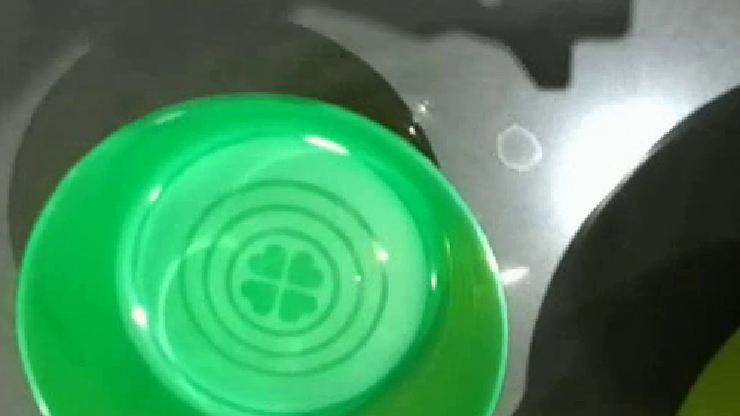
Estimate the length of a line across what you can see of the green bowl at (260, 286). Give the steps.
Real size ≈ 12.0 cm
Edges: (16, 310), (505, 319)
Apparent size = √((505 − 16)² + (319 − 310)²) = 489 px
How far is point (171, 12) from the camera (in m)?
0.287
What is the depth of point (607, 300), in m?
0.319
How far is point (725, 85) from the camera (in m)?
0.296
